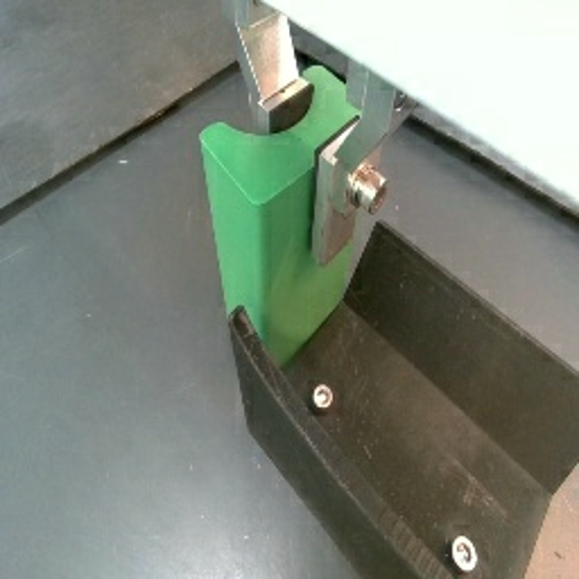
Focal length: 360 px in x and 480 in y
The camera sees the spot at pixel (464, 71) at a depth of 6 centimeters.
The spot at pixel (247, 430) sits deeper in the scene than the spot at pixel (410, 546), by 8 centimeters.
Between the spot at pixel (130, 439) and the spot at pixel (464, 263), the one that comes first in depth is the spot at pixel (130, 439).
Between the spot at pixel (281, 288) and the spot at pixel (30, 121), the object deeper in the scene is the spot at pixel (30, 121).
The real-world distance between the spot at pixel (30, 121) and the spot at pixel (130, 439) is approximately 20 centimeters.
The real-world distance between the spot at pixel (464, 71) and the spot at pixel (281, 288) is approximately 11 centimeters.
